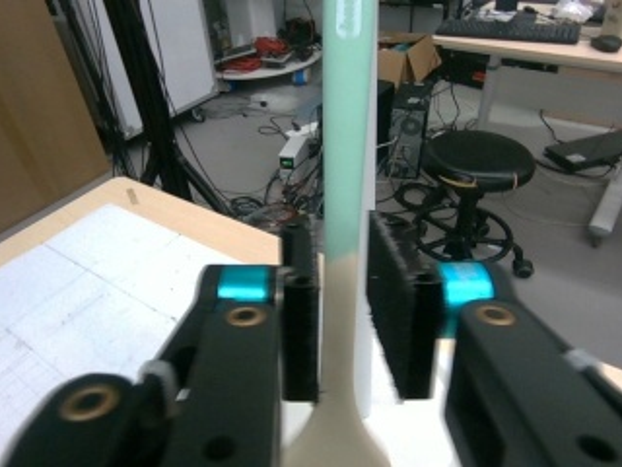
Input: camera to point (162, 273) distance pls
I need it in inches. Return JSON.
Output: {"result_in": 24.1}
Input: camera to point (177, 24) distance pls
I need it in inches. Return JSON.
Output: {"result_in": 94.7}
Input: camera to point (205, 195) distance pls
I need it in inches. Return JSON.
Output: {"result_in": 67.6}
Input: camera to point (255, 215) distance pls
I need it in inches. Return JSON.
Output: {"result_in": 73.7}
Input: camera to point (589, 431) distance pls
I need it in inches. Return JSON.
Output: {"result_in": 1.9}
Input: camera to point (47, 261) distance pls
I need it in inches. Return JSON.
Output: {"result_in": 25.7}
